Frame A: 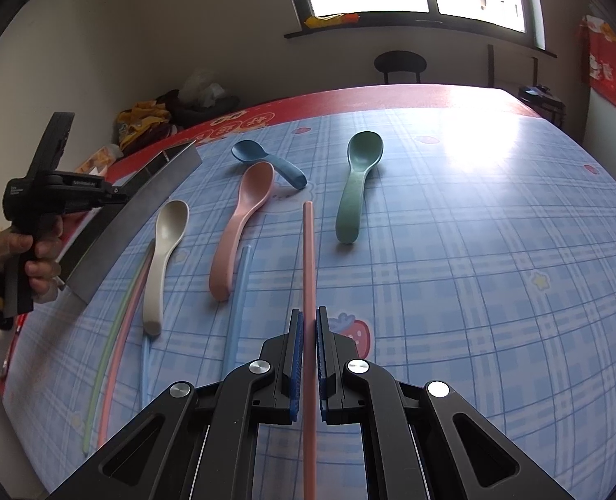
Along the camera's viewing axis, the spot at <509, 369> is 3.6 in out.
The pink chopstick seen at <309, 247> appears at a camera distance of 6.2 in.
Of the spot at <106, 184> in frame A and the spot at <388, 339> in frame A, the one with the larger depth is the spot at <106, 184> in frame A.
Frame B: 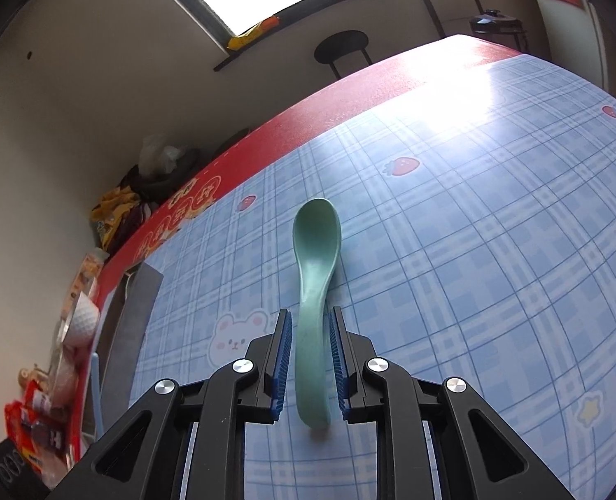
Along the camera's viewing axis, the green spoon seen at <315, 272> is 6.1 in out.
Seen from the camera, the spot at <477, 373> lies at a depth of 3.4 in.
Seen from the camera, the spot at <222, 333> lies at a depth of 7.5 in.
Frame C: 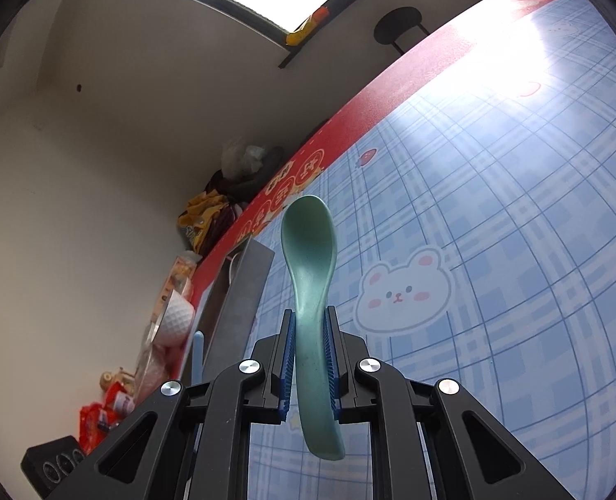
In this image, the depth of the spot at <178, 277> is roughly 32.9 in.
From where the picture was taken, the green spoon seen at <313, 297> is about 5.0 in away.
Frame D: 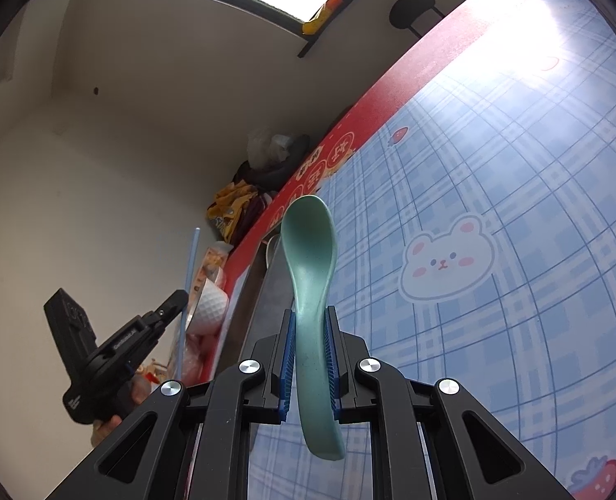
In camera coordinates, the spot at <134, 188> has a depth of 39.0 in.
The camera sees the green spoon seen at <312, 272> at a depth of 5.4 in.
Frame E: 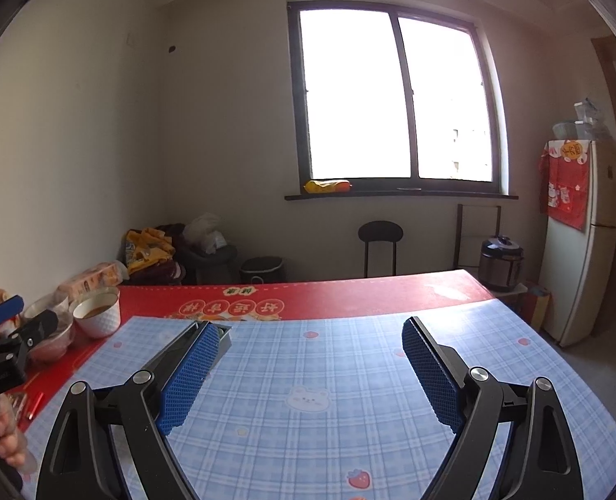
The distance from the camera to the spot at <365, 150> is 56.9 in.
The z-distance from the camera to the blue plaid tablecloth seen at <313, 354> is 17.0 in.
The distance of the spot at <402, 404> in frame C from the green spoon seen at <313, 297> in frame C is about 2.9 in.
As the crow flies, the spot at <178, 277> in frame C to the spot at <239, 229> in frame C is 16.7 in.
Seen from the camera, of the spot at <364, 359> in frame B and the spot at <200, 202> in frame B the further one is the spot at <200, 202> in frame B.
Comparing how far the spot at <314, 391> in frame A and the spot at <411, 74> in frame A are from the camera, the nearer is the spot at <314, 391> in frame A.
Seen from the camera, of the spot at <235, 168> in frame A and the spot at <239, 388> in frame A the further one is the spot at <235, 168> in frame A.
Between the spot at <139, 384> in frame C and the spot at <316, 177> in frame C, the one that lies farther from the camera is the spot at <139, 384> in frame C.
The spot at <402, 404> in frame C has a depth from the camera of 2.3 in.
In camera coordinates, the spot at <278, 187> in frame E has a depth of 54.4 in.
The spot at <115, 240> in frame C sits 33.4 in from the camera.
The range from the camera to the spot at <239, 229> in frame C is 23.0 in.
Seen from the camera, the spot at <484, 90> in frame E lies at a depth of 48.8 in.
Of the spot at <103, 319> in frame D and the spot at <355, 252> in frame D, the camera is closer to the spot at <355, 252> in frame D.
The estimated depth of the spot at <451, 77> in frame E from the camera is 49.9 in.
